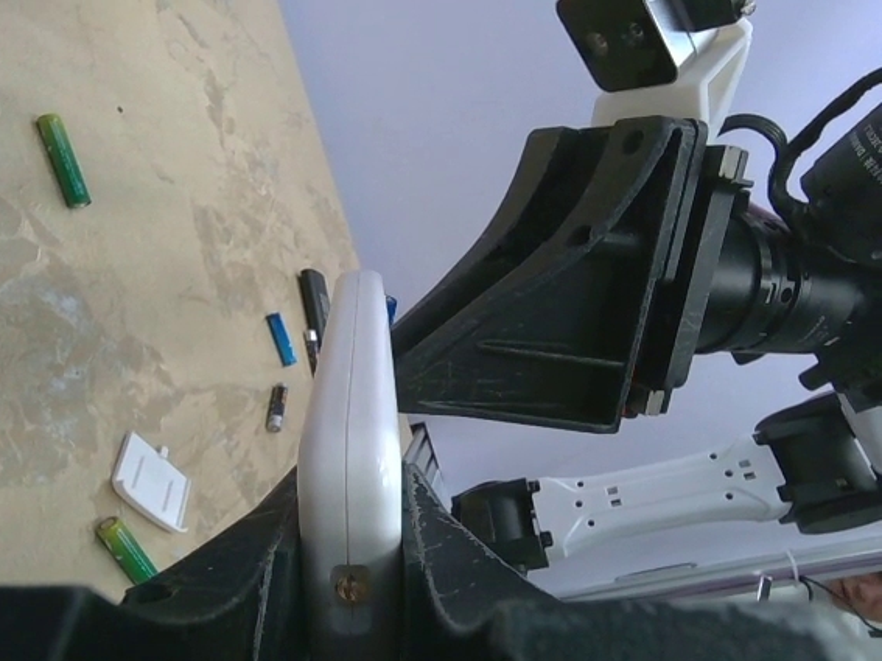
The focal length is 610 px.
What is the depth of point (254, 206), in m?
0.51
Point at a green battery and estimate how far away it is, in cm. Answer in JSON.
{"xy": [50, 125], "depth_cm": 28.2}
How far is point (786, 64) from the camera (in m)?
0.67
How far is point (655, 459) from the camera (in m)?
0.80
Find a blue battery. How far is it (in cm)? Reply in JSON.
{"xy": [276, 322], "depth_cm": 47.5}
